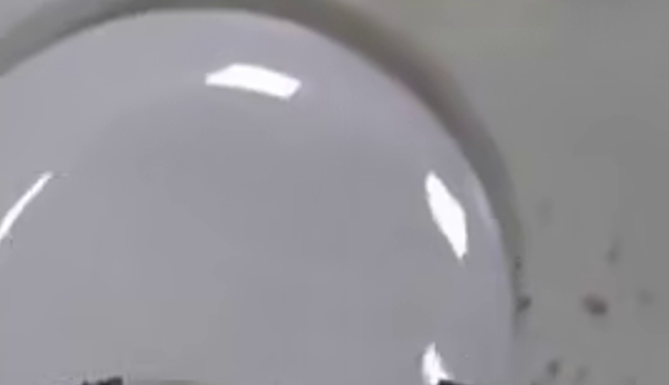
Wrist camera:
Query: How far is the white plate at 182,278 from the spot at pixel 479,91? A rough figure will do. Reply in plain English.
Result: Looks like 181 mm.
Query: Is it the spot at pixel 667,383 or the spot at pixel 174,308 that's closer to the camera? Reply in plain English.
Result: Pretty sure it's the spot at pixel 174,308.
Query: Does the white plate at 182,278 sit beyond the 900 mm mark from the camera? Yes or no?
Result: No
Query: Estimate the distance between the camera and the spot at pixel 438,267. A rough figure will do. Reply in plain English.
Result: The spot at pixel 438,267 sits about 430 mm away.
Query: How much distance separates the camera from the spot at pixel 479,91? A rough figure will do. Reply in plain English.
Result: I'd estimate 440 mm.
Query: I need to know: is the spot at pixel 481,285 over 800 mm from the camera? Yes or no?
Result: No
Query: The spot at pixel 401,124 is less than 960 mm from camera, true? Yes or no?
Result: Yes
Query: How far from the camera would you say the spot at pixel 252,381 is? A rough figure will do. Reply in plain English.
Result: It's roughly 418 mm from the lens.
